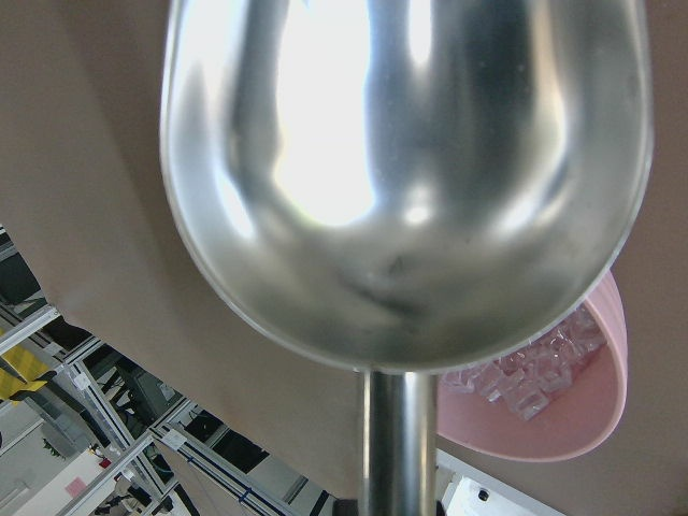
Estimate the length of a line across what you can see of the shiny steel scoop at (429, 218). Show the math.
Physical span ≈ 12.1 cm
Opposite edges: (175, 218), (632, 218)
Apparent span = 632 - 175 = 457 px
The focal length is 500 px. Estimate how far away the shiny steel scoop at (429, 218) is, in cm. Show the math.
Depth = focal length × physical span / apparent span = 500 × 12.1 / 457 = 13.2 cm
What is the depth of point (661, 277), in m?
0.30
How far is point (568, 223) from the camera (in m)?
0.13
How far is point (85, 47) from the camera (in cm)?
52.7
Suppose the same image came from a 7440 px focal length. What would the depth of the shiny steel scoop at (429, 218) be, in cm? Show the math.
Depth = focal length × physical span / apparent span = 7440 × 12.1 / 457 = 197.0 cm
